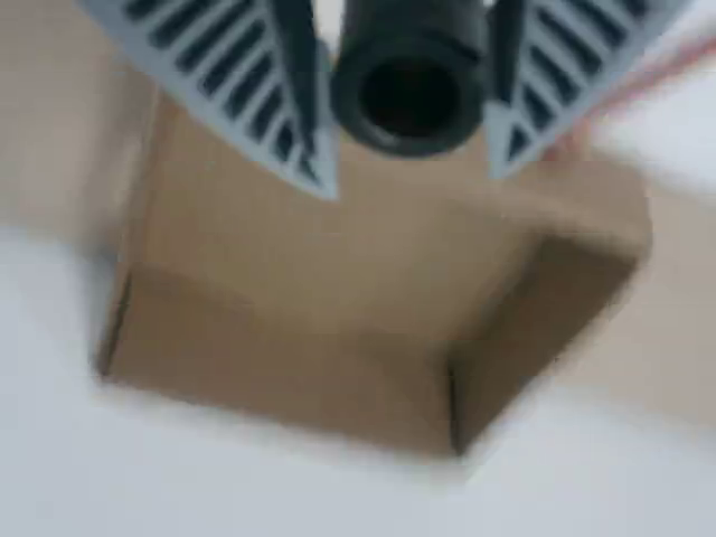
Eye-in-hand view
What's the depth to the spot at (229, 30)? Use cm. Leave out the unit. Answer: 8.5
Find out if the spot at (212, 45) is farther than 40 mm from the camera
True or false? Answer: True.
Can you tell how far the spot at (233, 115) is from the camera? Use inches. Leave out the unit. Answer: 3.7
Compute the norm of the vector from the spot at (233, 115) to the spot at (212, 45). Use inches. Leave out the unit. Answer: 0.5
